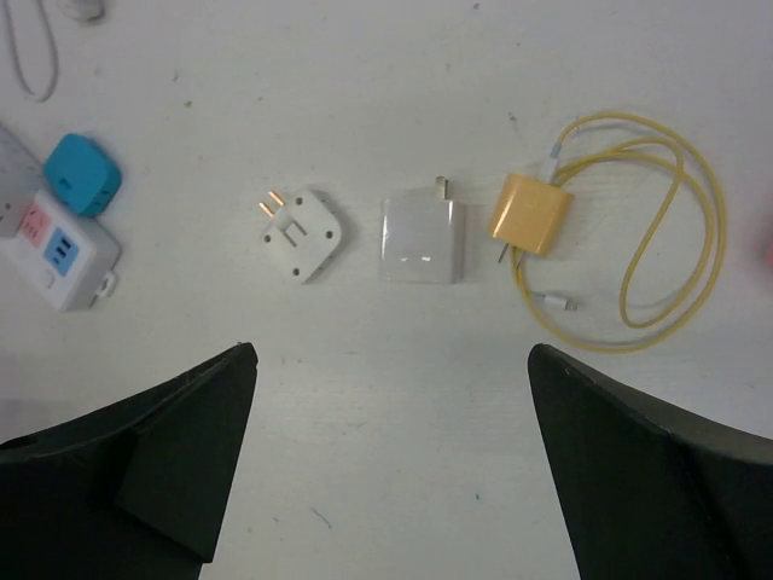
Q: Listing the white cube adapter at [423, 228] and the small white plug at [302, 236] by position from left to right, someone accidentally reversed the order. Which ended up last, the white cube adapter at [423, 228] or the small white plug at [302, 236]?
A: the small white plug
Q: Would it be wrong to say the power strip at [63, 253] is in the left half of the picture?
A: no
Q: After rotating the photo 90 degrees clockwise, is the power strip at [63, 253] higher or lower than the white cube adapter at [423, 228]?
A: higher
